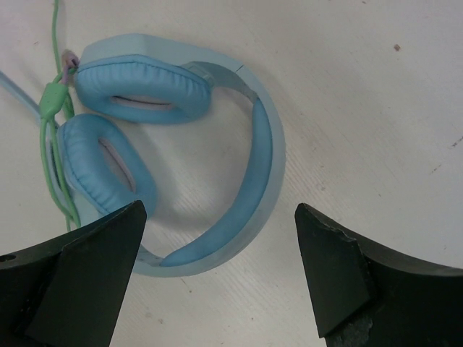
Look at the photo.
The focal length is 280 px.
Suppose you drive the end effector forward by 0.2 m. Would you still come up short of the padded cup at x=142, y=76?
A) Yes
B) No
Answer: B
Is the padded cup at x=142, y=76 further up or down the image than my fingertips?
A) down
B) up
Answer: B
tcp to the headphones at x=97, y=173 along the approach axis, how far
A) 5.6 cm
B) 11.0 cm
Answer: A
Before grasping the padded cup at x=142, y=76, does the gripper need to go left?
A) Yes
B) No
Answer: A
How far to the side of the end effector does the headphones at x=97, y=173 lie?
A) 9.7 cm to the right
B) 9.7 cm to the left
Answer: B
